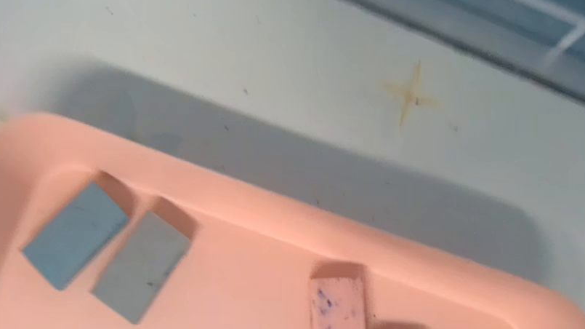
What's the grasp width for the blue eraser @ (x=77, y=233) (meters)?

0.03 meters

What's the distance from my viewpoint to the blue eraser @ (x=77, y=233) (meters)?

0.24 meters

